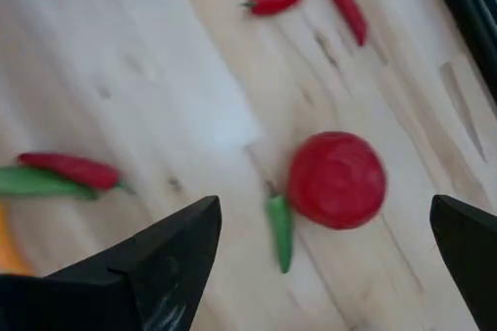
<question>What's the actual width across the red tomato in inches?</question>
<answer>2.5 in.</answer>
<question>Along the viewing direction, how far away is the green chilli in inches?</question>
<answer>9.0 in.</answer>
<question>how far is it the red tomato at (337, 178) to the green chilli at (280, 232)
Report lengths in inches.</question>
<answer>2.5 in.</answer>
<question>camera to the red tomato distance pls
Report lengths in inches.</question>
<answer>7.7 in.</answer>
